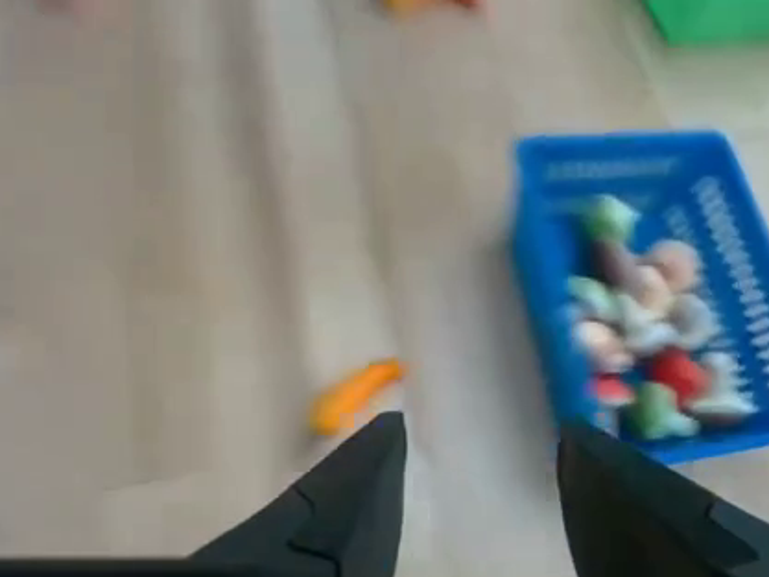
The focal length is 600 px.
Please say if the blue basket @ (672,174) is on the left or right of the tool.
right
Along the direction of approach, how far does the blue basket @ (672,174) lie ahead of the tips in m? Digits only.
0.224
To line the tool tip up with the blue basket @ (672,174), do you move up or down in the image?
up
